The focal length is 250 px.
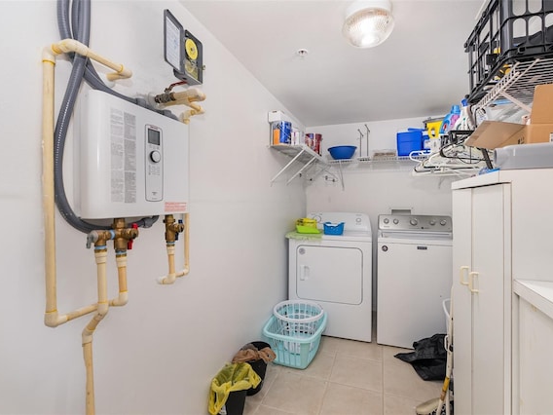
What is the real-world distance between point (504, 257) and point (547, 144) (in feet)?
1.25

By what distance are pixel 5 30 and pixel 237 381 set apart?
1.87m

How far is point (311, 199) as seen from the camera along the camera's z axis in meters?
3.46

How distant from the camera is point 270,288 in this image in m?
2.40

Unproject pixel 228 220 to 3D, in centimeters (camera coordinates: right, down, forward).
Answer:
(-33, 9, 172)

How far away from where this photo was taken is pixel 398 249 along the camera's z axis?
7.74 feet

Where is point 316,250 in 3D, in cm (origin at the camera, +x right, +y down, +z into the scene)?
(43, 45, 260)

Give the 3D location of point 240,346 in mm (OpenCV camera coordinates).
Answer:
(-259, 1030, 1869)

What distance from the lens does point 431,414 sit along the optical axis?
5.08 feet

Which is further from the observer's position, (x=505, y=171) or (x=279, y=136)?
(x=279, y=136)

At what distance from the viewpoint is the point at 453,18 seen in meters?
1.33

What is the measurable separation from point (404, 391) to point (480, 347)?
43.3 inches

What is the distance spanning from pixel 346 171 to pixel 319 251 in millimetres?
1252

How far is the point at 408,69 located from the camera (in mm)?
1878

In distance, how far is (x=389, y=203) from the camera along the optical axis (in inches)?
122

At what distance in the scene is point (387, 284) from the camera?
2.39m

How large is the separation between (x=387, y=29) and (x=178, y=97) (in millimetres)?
1124

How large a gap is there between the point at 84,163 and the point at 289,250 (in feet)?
6.96

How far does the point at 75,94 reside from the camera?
80 cm

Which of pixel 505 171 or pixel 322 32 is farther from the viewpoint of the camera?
pixel 322 32

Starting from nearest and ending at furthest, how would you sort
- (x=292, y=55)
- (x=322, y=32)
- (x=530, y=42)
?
1. (x=530, y=42)
2. (x=322, y=32)
3. (x=292, y=55)

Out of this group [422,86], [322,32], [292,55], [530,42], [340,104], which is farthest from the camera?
[340,104]

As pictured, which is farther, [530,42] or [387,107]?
[387,107]
